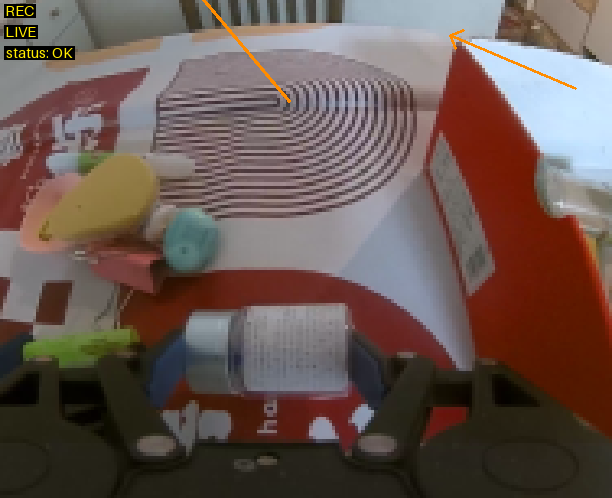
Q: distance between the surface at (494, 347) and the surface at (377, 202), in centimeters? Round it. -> 12cm.
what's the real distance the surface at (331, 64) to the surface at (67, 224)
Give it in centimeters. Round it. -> 27cm.
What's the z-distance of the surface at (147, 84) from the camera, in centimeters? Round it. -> 32cm.
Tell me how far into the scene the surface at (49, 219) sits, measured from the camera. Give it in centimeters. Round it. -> 20cm.
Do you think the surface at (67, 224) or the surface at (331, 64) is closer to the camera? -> The surface at (67, 224).
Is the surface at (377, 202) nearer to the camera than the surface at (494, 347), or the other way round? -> The surface at (494, 347).
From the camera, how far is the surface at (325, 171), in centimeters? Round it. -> 26cm.
